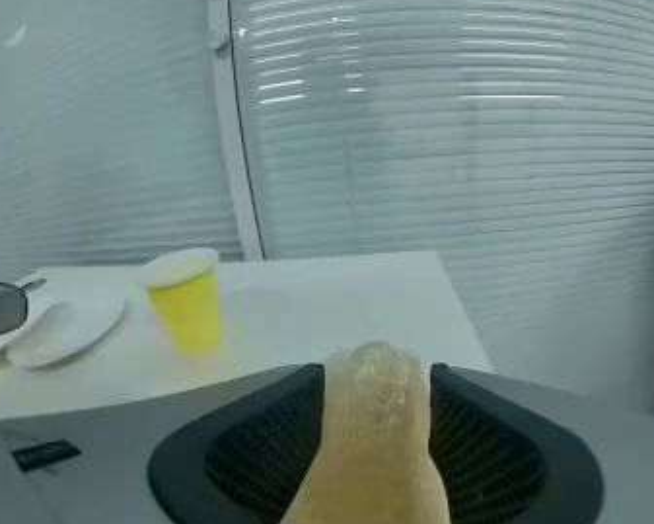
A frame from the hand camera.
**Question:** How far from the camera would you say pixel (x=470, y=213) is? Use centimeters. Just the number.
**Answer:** 41.8

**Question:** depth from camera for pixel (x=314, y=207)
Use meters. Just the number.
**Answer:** 0.454

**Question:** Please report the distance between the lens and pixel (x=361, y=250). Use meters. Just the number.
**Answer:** 0.477

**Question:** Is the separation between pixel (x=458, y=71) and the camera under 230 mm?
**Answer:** no

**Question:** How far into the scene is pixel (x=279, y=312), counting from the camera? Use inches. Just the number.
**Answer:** 12.0

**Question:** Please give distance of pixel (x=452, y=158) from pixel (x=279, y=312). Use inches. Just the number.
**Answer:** 12.6

